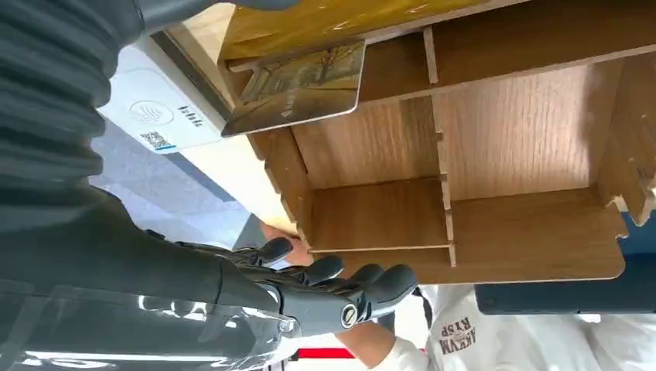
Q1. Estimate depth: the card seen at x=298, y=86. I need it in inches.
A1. 5.4 in from the camera.

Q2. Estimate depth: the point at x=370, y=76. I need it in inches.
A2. 6.8 in from the camera.

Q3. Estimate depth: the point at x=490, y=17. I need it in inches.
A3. 6.6 in from the camera.

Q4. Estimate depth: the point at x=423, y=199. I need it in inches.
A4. 9.3 in from the camera.

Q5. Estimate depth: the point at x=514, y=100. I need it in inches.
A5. 7.8 in from the camera.

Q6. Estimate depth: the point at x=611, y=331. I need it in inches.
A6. 23.5 in from the camera.

